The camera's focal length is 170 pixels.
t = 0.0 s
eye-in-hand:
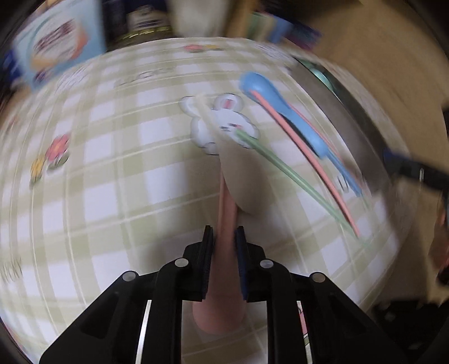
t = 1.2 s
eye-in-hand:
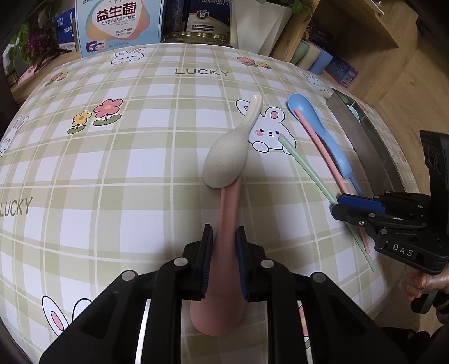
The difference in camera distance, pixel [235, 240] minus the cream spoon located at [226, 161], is -21 millimetres.
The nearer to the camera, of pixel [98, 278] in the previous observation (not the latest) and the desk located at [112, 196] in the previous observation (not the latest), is pixel [98, 278] in the previous observation (not the latest).
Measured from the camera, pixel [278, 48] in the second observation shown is 375 millimetres away.
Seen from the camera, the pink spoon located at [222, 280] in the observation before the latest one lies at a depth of 107 millimetres.
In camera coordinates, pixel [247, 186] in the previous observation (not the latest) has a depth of 152 millimetres.
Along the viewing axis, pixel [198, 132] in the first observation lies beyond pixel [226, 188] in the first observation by 26 millimetres.
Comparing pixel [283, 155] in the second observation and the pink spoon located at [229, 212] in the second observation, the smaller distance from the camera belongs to the pink spoon located at [229, 212] in the second observation.
